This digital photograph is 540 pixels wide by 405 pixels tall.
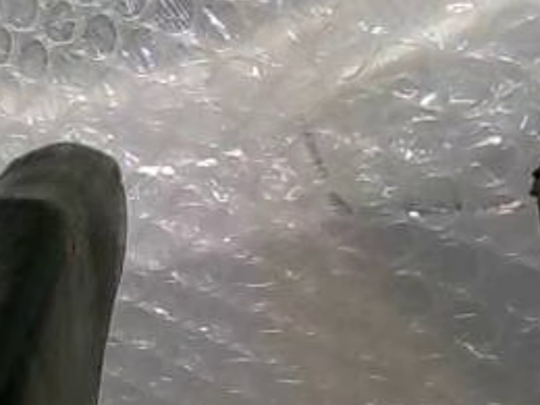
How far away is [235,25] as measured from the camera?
0.12 meters

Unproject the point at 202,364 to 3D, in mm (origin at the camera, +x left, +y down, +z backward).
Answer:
(12, 29, -149)

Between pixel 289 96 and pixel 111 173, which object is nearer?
pixel 111 173

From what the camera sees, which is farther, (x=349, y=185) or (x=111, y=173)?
(x=349, y=185)

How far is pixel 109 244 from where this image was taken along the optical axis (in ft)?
0.31

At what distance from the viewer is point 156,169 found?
13.8 centimetres

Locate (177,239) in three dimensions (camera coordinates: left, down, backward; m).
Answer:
(0.016, 0.006, -0.141)

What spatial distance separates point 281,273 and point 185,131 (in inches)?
1.07

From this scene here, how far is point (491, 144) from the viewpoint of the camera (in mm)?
112

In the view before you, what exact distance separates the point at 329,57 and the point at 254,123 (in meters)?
0.02

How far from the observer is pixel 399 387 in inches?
5.26

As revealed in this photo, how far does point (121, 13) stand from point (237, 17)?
0.02 meters

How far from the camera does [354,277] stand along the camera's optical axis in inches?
5.09

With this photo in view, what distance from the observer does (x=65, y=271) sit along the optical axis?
2.75 inches

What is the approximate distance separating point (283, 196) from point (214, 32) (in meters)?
0.03

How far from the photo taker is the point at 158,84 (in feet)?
0.43

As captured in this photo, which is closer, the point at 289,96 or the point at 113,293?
the point at 113,293

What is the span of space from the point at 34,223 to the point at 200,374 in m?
0.09

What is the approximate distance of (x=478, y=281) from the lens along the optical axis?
0.395 ft

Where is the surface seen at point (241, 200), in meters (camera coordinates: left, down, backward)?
(0.004, 0.000, -0.132)

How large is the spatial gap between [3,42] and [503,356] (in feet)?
0.33
